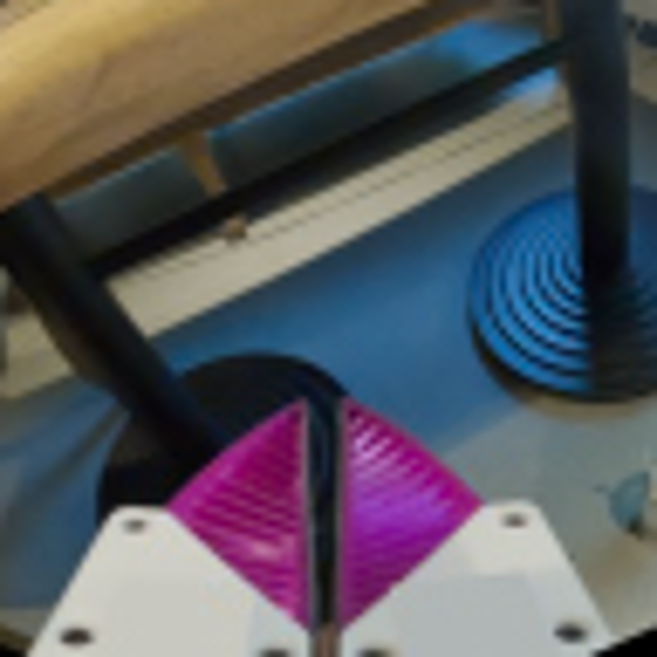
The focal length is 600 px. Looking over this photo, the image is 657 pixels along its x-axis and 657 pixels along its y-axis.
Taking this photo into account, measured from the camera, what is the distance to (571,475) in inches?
28.78

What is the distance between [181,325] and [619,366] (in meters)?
0.795

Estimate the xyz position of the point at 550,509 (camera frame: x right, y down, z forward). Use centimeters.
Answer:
(28.2, 24.9, 71.6)

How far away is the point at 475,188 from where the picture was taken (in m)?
1.137

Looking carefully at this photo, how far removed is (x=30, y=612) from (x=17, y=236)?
26.96 inches

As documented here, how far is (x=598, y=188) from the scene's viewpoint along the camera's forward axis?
2.412 feet

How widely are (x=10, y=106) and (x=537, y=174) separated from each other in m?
1.120

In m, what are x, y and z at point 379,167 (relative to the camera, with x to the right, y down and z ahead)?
(0.115, -0.352, 1.289)

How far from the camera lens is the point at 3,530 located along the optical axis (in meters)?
0.945

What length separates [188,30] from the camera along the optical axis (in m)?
0.126

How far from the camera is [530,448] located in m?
0.777

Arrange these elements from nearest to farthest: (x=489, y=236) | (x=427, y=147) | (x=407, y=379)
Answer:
(x=407, y=379)
(x=489, y=236)
(x=427, y=147)

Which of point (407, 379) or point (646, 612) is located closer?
point (646, 612)

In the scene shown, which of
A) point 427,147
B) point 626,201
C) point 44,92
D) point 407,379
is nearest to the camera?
point 44,92

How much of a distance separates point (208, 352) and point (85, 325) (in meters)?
0.490

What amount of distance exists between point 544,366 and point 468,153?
58.7cm

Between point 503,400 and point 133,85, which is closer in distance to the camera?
point 133,85

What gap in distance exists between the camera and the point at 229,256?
126.7 cm

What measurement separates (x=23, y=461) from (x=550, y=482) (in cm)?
92.6

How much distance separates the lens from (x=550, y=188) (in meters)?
1.063

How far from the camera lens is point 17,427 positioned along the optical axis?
111.3 cm

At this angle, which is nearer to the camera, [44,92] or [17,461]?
[44,92]

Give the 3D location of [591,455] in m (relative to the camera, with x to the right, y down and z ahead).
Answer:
(0.346, 0.187, 0.736)
